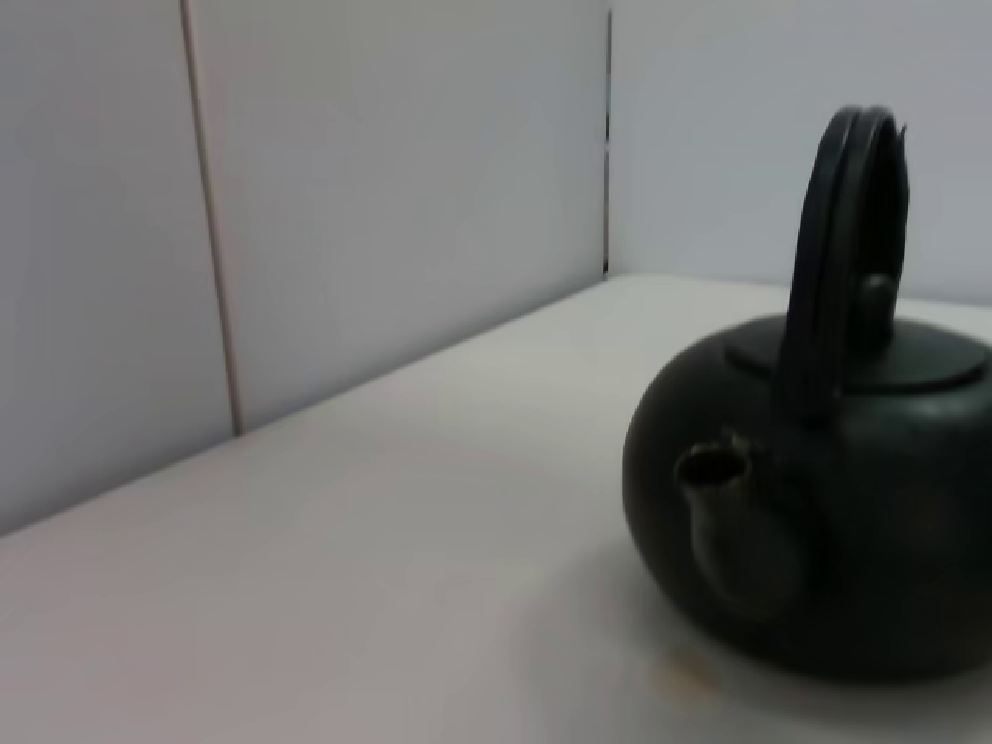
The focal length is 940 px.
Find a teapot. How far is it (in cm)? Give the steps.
Position in the image: (808, 450)
Opposite edges: (806, 192), (806, 673)
Apparent size = 673 − 192 = 481 px
Physical size ≈ 13.2 cm
Distance = focal length × physical size ÷ apparent size = 940 × 13.2 ÷ 481 = 25.8 cm
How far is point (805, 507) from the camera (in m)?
0.239
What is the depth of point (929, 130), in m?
0.639
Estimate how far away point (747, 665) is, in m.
0.284
